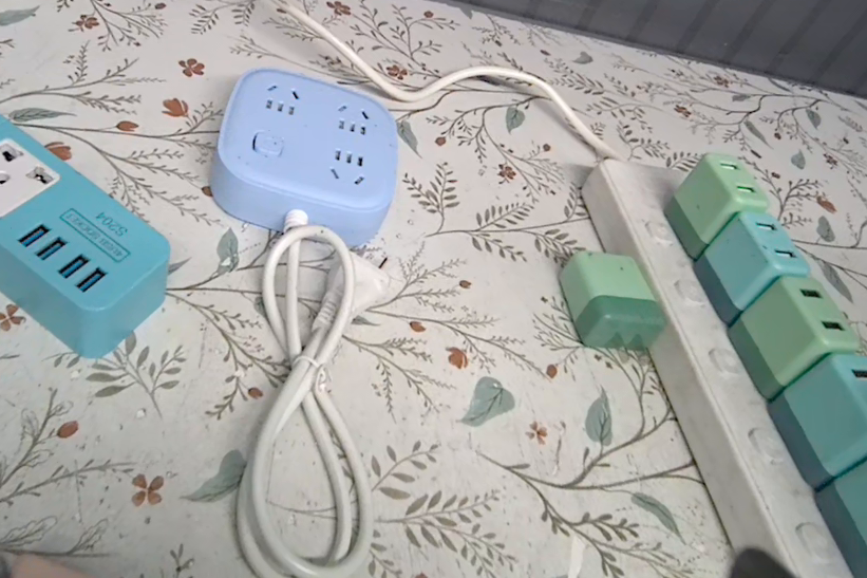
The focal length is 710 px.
Is the green plug cube at pixel (616, 312) less than 2cm wide from edge to edge? Answer yes or no.
No.
What 3D move in camera directions (left/right, up/down, forward/back) takes the white power strip at pixel (764, 501) to the position of the green plug cube at pixel (616, 312)? [centimeters]
Left by 4.8cm; up by 7.1cm; forward by 5.3cm.
